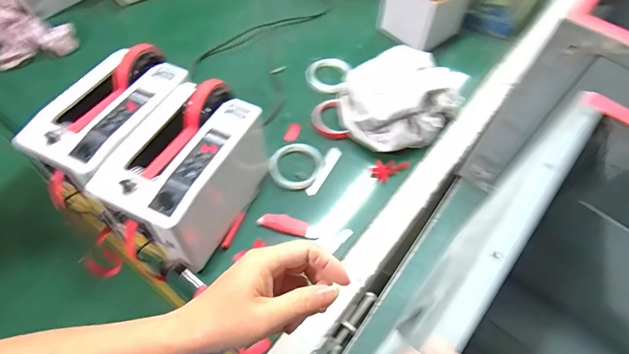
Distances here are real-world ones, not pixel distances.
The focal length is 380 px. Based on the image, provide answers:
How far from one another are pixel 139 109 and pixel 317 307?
1.378ft

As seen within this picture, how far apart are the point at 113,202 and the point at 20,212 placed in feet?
3.83

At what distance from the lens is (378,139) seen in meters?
0.66

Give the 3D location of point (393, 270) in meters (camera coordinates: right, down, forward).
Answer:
(0.120, 0.141, 0.572)

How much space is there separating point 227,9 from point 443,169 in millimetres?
678

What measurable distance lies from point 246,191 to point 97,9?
2.156ft

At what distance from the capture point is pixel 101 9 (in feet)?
2.97

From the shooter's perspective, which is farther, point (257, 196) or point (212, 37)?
point (212, 37)

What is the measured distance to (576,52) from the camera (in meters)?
0.42

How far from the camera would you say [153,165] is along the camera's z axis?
1.650 feet

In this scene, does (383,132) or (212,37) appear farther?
(212,37)

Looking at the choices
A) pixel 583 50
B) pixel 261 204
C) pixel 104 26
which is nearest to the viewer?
pixel 583 50

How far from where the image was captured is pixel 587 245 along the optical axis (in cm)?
43.9

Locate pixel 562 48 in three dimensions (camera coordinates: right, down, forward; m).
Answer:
(0.275, -0.143, 0.422)

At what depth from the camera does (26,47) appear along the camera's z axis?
77.5 centimetres

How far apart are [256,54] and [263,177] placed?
1.081ft

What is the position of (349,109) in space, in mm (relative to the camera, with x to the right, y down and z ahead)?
(64, -122, 690)

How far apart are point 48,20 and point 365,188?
817 mm

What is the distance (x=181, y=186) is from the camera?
467 millimetres

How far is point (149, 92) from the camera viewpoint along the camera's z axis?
566 millimetres

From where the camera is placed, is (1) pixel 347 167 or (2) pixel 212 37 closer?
(1) pixel 347 167

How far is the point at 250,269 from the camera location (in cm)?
25.3

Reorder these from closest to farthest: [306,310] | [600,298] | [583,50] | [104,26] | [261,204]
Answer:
[306,310] < [583,50] < [600,298] < [261,204] < [104,26]
